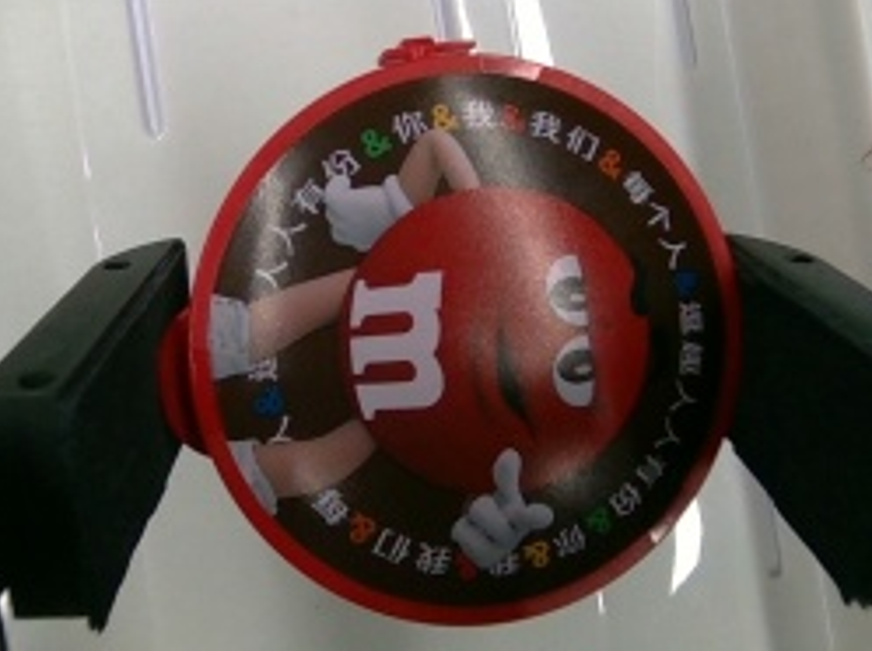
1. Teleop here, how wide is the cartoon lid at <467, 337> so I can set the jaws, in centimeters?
6.0
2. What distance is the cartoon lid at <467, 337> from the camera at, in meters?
0.081
